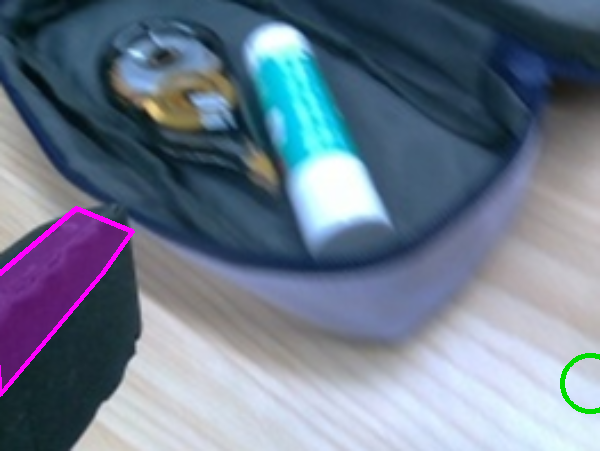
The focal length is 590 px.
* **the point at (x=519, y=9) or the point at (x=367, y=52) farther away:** point at (x=367, y=52)
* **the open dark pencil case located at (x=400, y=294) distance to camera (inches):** 6.4
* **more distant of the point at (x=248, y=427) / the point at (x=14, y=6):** point at (x=14, y=6)
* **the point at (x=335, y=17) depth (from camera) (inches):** 9.4
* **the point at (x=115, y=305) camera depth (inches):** 3.3
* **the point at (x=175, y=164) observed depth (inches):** 8.2
